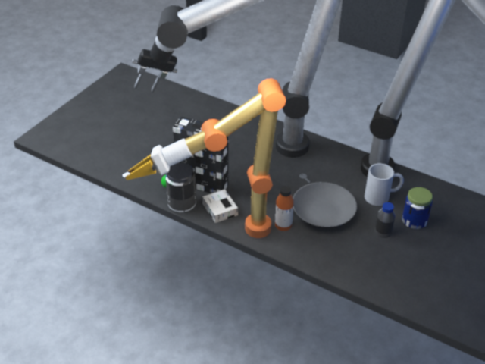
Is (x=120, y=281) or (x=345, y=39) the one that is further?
(x=345, y=39)

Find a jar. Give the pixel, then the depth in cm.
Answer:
(417,208), 197.9 cm

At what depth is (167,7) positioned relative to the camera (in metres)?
1.931

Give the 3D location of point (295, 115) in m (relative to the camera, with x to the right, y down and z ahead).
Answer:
(0.159, -0.200, 2.165)

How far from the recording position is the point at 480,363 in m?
2.553

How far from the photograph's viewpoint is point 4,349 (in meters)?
2.582

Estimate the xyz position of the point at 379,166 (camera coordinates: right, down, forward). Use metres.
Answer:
(0.399, -0.045, 2.096)

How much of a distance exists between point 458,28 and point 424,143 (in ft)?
3.851

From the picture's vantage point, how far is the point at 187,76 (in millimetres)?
3899

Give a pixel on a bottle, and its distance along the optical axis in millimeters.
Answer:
(385, 221), 1966 millimeters

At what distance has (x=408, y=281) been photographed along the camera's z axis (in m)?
1.893

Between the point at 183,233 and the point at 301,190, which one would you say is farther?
the point at 183,233

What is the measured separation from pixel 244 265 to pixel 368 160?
0.879m

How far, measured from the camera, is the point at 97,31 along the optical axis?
13.923 ft

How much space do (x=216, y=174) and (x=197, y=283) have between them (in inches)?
33.64

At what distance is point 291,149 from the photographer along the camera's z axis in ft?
7.366

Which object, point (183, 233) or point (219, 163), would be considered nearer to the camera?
point (219, 163)

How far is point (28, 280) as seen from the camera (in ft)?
9.255

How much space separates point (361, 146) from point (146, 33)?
1.543 m
